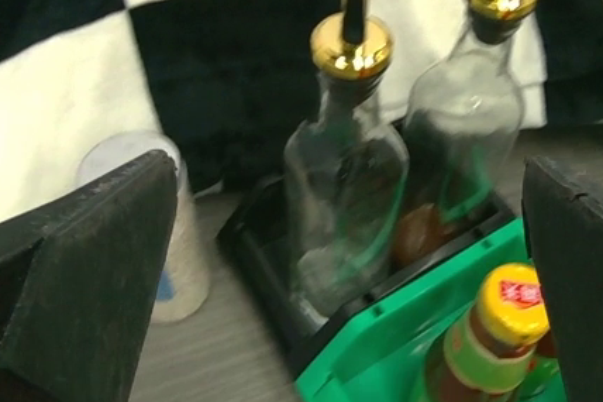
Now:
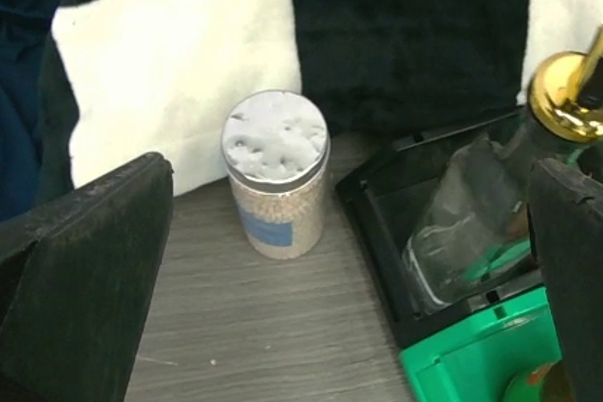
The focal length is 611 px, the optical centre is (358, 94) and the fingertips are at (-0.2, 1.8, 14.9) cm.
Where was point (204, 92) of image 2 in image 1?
[65, 156]
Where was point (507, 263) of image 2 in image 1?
[375, 259]
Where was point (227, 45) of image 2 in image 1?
[81, 108]
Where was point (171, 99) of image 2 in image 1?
[31, 167]
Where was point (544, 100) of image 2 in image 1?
[324, 55]
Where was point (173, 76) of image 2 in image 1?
[32, 145]
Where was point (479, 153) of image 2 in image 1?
[306, 138]
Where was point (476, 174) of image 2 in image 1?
[322, 173]
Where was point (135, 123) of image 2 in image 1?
out of view
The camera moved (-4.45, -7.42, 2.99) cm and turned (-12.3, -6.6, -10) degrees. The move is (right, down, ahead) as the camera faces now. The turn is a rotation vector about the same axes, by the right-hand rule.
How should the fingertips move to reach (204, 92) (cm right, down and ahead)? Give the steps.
Same point in image 1: (65, 156)
Lens distortion: small
Corrected for the turn = (65, 156) rotated by (12.3, 6.6, 10) degrees = (150, -19)
Parallax in y = -19 - 92 = -111 px
Pixels from centre = -19 - 94 = -113 px
Depth = (focal length · move down - pixels from centre · move ahead) / parallax = (611 · (-7.42) - (-113) · 2.99) / (-111) = (-4533.62 - (-337.87)) / (-111) = -4195.75 / (-111) = 37.8 cm
Right of the camera = (x - centre x) · depth / focal length = (204 - 358) · 37.8 / 611 = -9.5 cm
Down from the camera = (y - centre y) · depth / focal length = (92 - 94) · 37.8 / 611 = -0.1 cm
From the fingertips = (right, down, depth) - fingertips = (-9.5, -0.1, 37.8) - (-0.2, 1.8, 14.9) = (-9.3, -1.9, 22.9) cm
If I closed now, would that point be between the fingertips? no
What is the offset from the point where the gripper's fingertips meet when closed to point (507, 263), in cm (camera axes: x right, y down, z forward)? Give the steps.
Same point in image 1: (375, 259)
Lens distortion: small
Corrected for the turn = (375, 259) rotated by (12.3, 6.6, 10) degrees = (427, 132)
Parallax in y = 132 - 263 = -131 px
Pixels from centre = 132 - 94 = 38 px
Depth = (focal length · move down - pixels from centre · move ahead) / parallax = (611 · (-7.42) - 38 · 2.99) / (-131) = (-4533.62 - 113.62) / (-131) = -4647.24 / (-131) = 35.5 cm
Right of the camera = (x - centre x) · depth / focal length = (507 - 358) · 35.5 / 611 = 8.7 cm
Down from the camera = (y - centre y) · depth / focal length = (263 - 94) · 35.5 / 611 = 9.8 cm
From the fingertips = (right, down, depth) - fingertips = (8.7, 9.8, 35.5) - (-0.2, 1.8, 14.9) = (8.9, 8.0, 20.6) cm
If I closed now, would that point be between the fingertips? no
